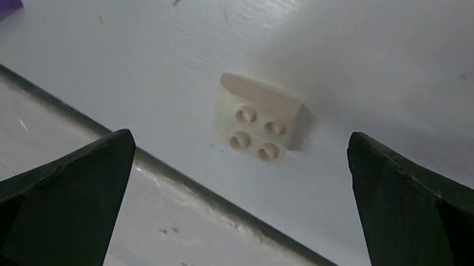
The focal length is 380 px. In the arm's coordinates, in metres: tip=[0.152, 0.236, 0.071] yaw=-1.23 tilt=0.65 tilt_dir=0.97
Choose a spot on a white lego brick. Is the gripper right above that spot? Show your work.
White lego brick: at (255, 118)
Spot straight below the gripper: (289, 91)
Error right in the picture: about -0.016 m
Error up in the picture: about -0.016 m
Picture right, in the arm's axes = (cos(yaw), sin(yaw)) = (cos(-1.23), sin(-1.23)) = (0.334, -0.942)
Picture up, in the arm's axes = (-sin(yaw), cos(yaw)) = (0.942, 0.334)
Move = error right * picture right + error up * picture up = -0.016 * (0.334, -0.942) + (-0.016) * (0.942, 0.334) = (-0.020, 0.010) m
Goal = tip + move = (0.152, 0.236) + (-0.020, 0.010) = (0.132, 0.246) m
Length of the move = sqrt((-0.020)^2 + 0.010^2) = 0.022 m
Lined up (within 0.02 m)? 0.022 >= 0.02, so no
